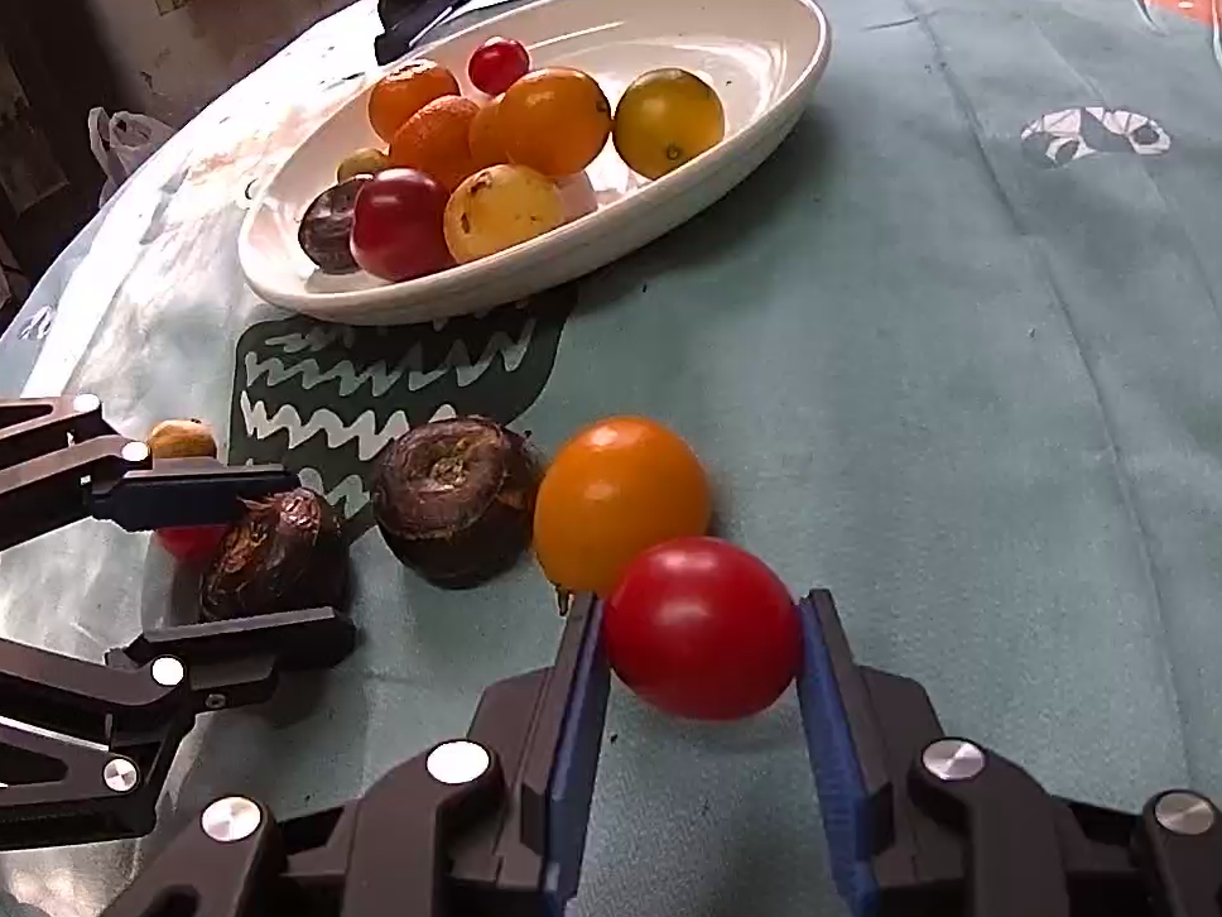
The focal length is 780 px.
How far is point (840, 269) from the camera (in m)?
0.21
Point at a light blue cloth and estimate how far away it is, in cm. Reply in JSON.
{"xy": [1192, 395], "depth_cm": 15.3}
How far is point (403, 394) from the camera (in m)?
0.23
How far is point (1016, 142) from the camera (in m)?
0.23
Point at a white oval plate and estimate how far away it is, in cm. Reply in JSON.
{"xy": [756, 35], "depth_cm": 31.4}
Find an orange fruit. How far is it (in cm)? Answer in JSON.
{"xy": [419, 81], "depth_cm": 32.5}
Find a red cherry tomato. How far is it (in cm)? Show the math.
Pixel: (701, 623)
Opposite edges: (619, 579), (789, 681)
Size in the image = √((789 − 619)² + (681 − 579)²) = 198 px
Actual size ≈ 3.0 cm
Depth = focal length × actual size ÷ size in the image = 780 × 3.0 ÷ 198 = 11.8 cm
